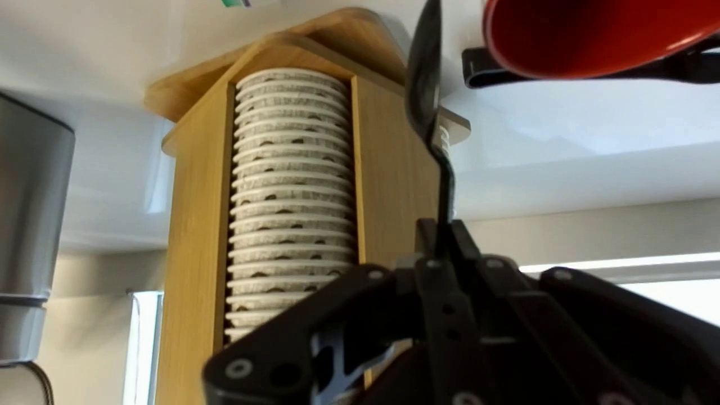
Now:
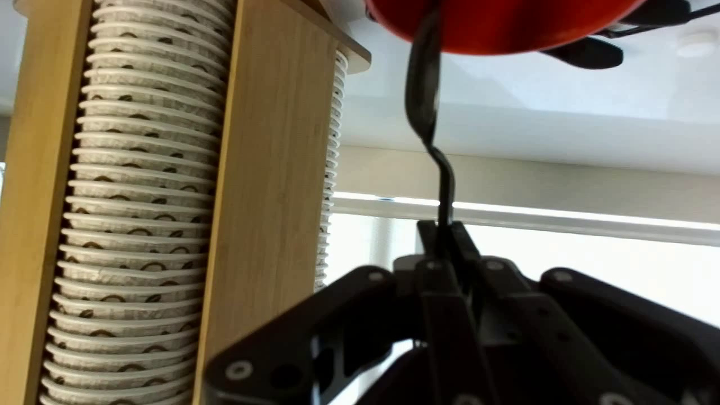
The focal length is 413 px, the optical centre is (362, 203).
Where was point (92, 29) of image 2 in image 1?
[235, 146]
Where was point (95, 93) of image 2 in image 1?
[243, 199]
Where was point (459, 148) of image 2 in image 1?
[562, 205]
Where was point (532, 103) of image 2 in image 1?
[644, 138]
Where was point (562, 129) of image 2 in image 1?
[682, 161]
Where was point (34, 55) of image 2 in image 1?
[185, 181]
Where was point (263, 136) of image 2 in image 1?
[392, 214]
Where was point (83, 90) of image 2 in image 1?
[233, 199]
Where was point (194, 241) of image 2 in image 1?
hidden
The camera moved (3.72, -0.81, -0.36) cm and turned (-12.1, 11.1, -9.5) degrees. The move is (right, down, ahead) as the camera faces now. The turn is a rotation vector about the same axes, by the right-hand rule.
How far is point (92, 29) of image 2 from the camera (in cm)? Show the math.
Same point in image 1: (235, 146)
Lens distortion: small
Corrected for the turn = (235, 146) rotated by (12.1, -11.1, 9.5) degrees = (150, 13)
Disparity in x = 150 − 92 = 58 px
Pixels from centre = 150 − 362 = -212 px
Depth = (focal length × move right − pixels from centre × move ahead) ÷ disparity = (413 × 3.72 − (-212) × (-0.36)) ÷ 58 = (1536.36 − 76.32) ÷ 58 = 1460.04 ÷ 58 = 25.2 cm
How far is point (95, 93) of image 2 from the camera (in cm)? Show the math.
Same point in image 1: (243, 199)
Lens distortion: small
Corrected for the turn = (243, 199) rotated by (12.1, -11.1, 9.5) degrees = (155, 77)
Disparity in x = 155 − 95 = 60 px
Pixels from centre = 155 − 362 = -207 px
Depth = (focal length × move right − pixels from centre × move ahead) ÷ disparity = (413 × 3.72 − (-207) × (-0.36)) ÷ 60 = (1536.36 − 74.52) ÷ 60 = 1461.84 ÷ 60 = 24.4 cm
